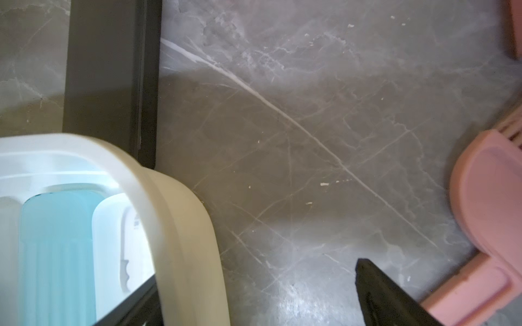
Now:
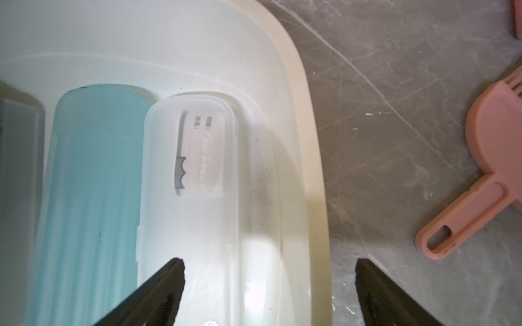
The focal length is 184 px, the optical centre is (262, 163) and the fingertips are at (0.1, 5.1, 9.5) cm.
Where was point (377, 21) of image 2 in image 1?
[326, 68]
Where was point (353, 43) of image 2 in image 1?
[300, 100]
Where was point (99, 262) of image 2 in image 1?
out of view
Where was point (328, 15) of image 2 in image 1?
[269, 70]
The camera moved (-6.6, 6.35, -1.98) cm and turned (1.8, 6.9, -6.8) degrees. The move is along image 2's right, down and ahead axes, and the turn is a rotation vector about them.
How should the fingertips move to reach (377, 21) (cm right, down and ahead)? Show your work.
Match in image 1: (326, 68)
Lens distortion: small
Corrected for the turn = (326, 68) rotated by (-1.8, -6.9, 6.8) degrees = (311, 85)
Parallax in x = 311 - 377 = -66 px
Pixels from centre = 311 - 262 = 49 px
Depth = (focal length × move right - pixels from centre × move ahead) / parallax = (184 × (-6.6) - 49 × (-1.98)) / (-66) = (-1214.4 - (-97.02)) / (-66) = -1117.38 / (-66) = 16.9 cm
Right of the camera ≈ 10.6 cm
Down from the camera ≈ -12.3 cm
Offset = (right, down, depth) - fingertips = (10.6, -12.3, 16.9) - (0.1, 5.1, 9.5) = (10.5, -17.4, 7.4) cm
If I closed now, would that point be between the fingertips? no
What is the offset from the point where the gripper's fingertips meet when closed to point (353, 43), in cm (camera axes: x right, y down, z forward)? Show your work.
Match in image 1: (300, 100)
Lens distortion: small
Corrected for the turn = (300, 100) rotated by (-1.8, -6.9, 6.8) degrees = (284, 111)
Parallax in x = 284 - 353 = -69 px
Pixels from centre = 284 - 262 = 22 px
Depth = (focal length × move right - pixels from centre × move ahead) / parallax = (184 × (-6.6) - 22 × (-1.98)) / (-69) = (-1214.4 - (-43.56)) / (-69) = -1170.84 / (-69) = 17.0 cm
Right of the camera ≈ 8.4 cm
Down from the camera ≈ -10.4 cm
Offset = (right, down, depth) - fingertips = (8.4, -10.4, 17.0) - (0.1, 5.1, 9.5) = (8.3, -15.5, 7.5) cm
If I closed now, would that point be between the fingertips? no
